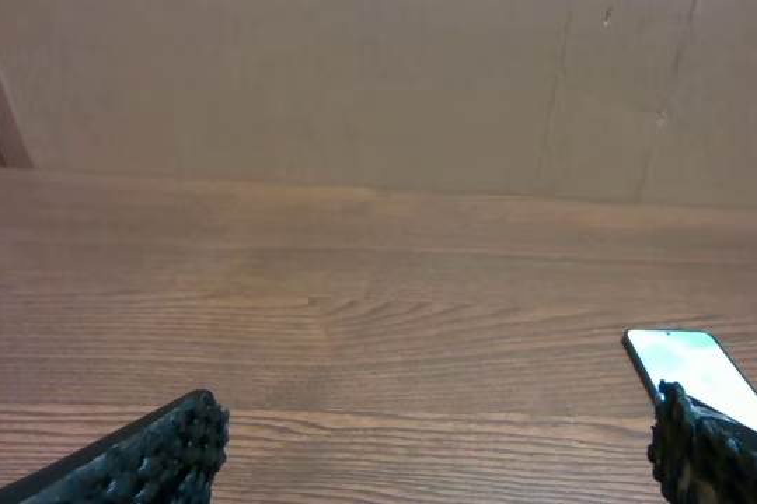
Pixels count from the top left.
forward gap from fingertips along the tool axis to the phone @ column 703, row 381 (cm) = 18.7
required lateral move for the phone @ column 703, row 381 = right
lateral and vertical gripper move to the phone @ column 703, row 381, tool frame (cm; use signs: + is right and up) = 19.1, -16.0
